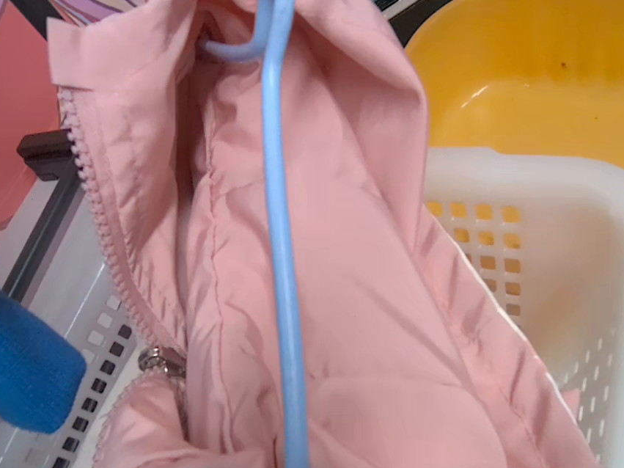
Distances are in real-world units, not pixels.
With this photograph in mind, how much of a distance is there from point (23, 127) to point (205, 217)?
1.827 ft

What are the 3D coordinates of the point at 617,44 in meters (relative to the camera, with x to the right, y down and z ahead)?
(0.173, -0.099, 0.304)

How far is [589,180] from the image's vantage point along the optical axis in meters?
0.180

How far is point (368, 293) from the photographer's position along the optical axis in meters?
0.136

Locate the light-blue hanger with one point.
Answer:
(280, 233)

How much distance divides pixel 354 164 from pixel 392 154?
0.016 meters

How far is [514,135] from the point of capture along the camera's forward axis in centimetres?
33.2

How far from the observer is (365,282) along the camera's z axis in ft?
0.449

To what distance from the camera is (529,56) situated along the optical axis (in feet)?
1.111

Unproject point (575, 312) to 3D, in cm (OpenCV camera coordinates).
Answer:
(10.3, 3.0, 19.7)

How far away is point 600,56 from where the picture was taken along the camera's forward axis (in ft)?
1.030

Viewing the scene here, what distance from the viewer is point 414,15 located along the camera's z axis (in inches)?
15.44

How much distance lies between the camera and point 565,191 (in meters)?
0.184

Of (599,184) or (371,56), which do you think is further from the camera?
(599,184)

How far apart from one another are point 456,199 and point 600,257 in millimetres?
56

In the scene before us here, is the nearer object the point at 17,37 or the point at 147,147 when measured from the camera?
the point at 147,147

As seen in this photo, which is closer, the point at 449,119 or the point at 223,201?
the point at 223,201

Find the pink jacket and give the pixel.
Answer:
[378,348]

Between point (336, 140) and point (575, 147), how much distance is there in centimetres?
22.5
